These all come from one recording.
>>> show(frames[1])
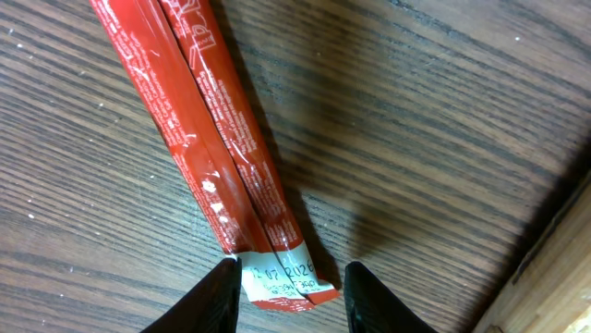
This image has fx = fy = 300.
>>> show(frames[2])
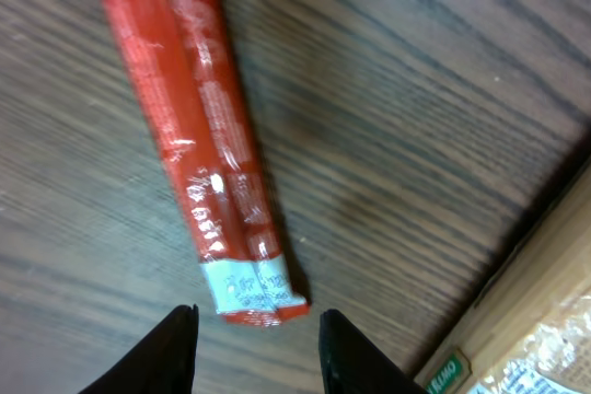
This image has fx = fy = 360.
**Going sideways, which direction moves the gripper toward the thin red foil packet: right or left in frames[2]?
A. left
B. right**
A

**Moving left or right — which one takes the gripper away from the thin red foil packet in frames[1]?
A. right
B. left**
A

